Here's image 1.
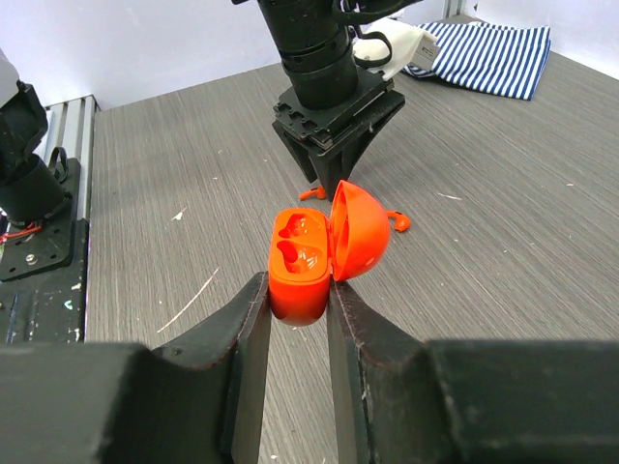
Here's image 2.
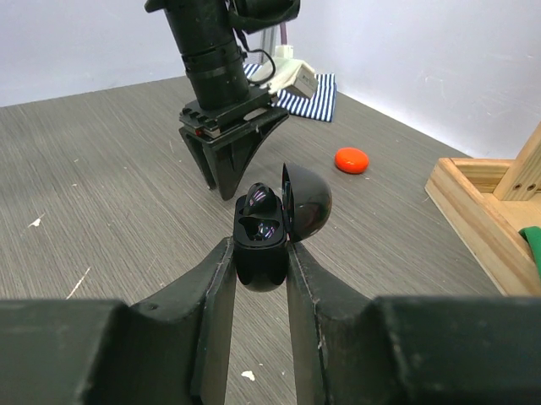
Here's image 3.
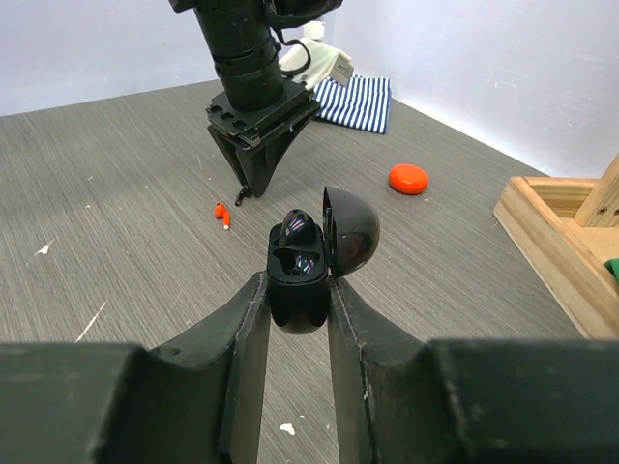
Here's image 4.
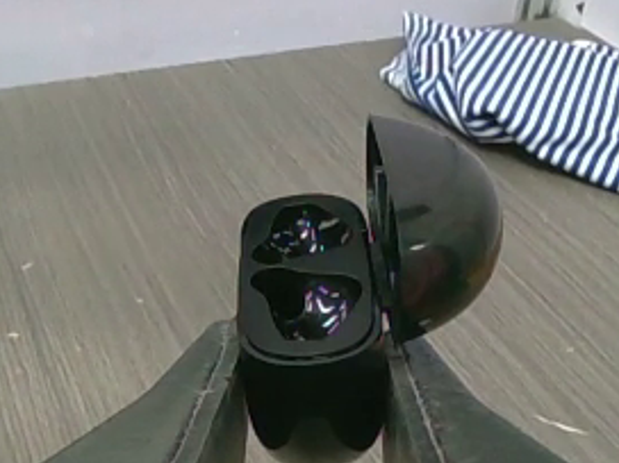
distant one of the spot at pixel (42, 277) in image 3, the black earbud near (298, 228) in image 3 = spot at pixel (42, 277) in image 3
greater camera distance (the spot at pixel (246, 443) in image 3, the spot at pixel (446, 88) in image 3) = spot at pixel (446, 88) in image 3
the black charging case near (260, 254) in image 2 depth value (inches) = 4.6
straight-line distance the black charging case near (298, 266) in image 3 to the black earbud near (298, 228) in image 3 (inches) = 0.7
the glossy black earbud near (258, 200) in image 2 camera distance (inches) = 5.4
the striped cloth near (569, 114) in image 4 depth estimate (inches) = 24.9
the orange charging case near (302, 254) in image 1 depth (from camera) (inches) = 5.2
